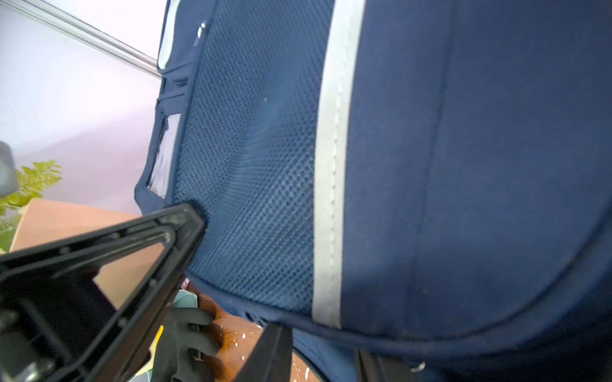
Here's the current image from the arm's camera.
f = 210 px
Query: Estimate how much forward motion is left before the fingertips come level with the grey strip seen at (347, 16).
Result: ~0.008 meters
Query: whats the distance gripper tips -> the navy backpack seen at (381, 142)
Result: ~0.075 meters
Query: I'm trying to aim at the grey strip seen at (347, 16) — tell me the sideways and up/down shift.
Result: 0.010 meters to the right; 0.101 meters up
